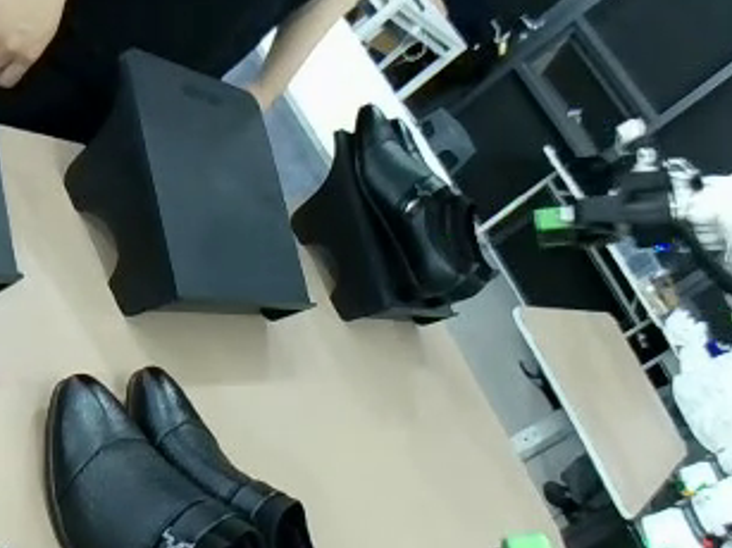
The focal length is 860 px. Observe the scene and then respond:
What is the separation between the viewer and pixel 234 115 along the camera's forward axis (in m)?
0.877

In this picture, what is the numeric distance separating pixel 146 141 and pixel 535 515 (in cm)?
79.6

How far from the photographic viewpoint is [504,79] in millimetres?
5148

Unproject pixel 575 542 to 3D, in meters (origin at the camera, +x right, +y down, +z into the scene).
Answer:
(0.553, 0.680, 2.120)

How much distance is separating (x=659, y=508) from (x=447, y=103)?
3602 mm

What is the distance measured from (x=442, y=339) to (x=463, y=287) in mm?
199

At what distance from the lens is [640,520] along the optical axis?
2.040 metres

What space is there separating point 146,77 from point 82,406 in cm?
33.3

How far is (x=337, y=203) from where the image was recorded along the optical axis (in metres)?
1.082

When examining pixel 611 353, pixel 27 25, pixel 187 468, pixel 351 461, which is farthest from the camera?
pixel 611 353

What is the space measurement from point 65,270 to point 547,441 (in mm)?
1640

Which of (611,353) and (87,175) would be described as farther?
(611,353)

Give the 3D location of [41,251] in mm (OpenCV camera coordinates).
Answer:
(-268, -21, 682)

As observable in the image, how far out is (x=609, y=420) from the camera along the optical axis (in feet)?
7.471

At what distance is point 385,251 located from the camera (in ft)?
3.525

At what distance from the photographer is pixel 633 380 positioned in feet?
9.136

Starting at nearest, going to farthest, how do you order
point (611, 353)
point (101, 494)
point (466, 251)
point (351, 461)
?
point (101, 494)
point (351, 461)
point (466, 251)
point (611, 353)

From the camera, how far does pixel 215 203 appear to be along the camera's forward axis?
79.0cm

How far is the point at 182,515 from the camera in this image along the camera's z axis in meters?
0.523

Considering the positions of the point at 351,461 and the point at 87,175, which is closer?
the point at 87,175

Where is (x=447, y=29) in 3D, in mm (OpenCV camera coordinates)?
(442, -1280, 4421)

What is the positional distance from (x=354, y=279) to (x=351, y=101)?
27.04 inches
